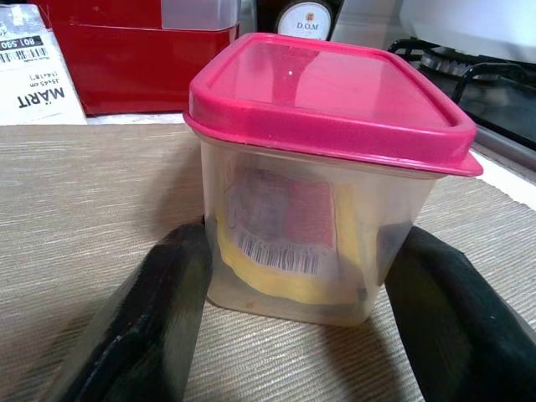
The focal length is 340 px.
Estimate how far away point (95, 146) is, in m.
0.18
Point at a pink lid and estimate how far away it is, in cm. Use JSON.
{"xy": [311, 117], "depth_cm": 6.4}
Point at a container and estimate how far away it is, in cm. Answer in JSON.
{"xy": [330, 141], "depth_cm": 6.7}
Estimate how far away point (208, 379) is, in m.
0.09
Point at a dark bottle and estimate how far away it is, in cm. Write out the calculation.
Pixel: (311, 20)
Opposite edges: (256, 20), (336, 20)
Apparent size = 336 − 256 = 80 px
Actual size ≈ 8.5 cm
Distance = focal length × actual size / apparent size = 340 × 8.5 / 80 = 36.1 cm
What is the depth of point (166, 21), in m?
0.20
